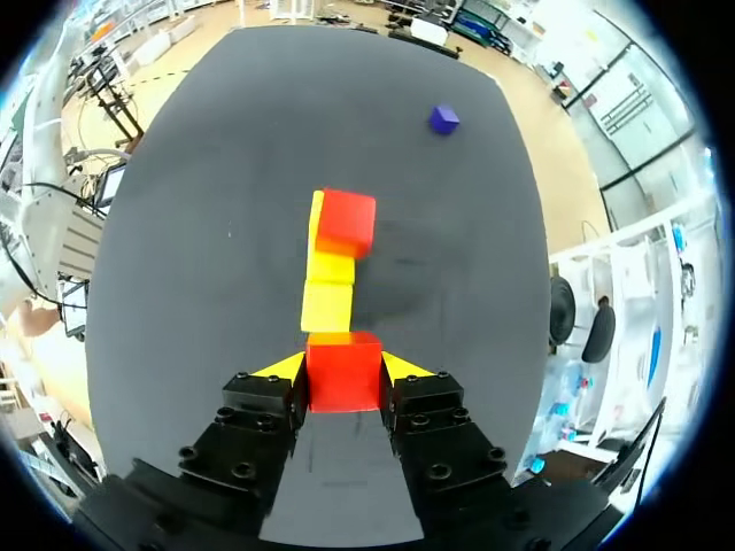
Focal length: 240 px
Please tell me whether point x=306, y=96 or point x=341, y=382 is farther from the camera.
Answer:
Point x=306, y=96.
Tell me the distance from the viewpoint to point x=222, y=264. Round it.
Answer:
23 centimeters.
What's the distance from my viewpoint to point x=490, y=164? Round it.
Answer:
32 centimeters.
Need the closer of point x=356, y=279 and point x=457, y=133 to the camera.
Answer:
Point x=356, y=279.
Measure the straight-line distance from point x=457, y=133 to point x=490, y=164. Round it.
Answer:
7 centimeters.
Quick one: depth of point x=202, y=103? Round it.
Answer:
26 centimeters.
